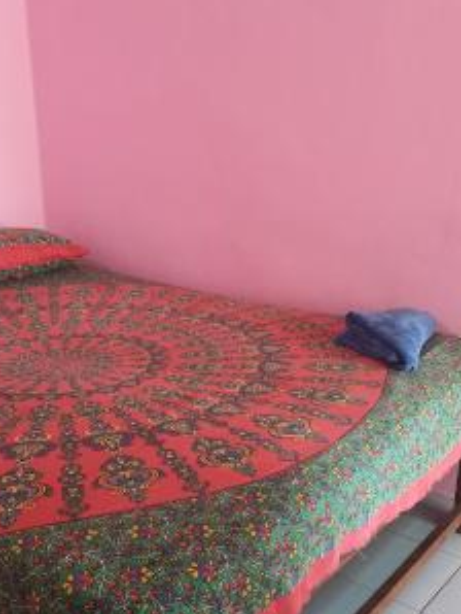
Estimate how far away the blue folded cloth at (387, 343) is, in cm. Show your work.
Edges: (337, 337), (435, 337)
Physical size ≈ 28.3 cm
Size in the image = 435 - 337 = 98 px
Focal length ≈ 740 px
Depth = focal length · physical size / size in the image = 740 · 28.3 / 98 = 213.7 cm
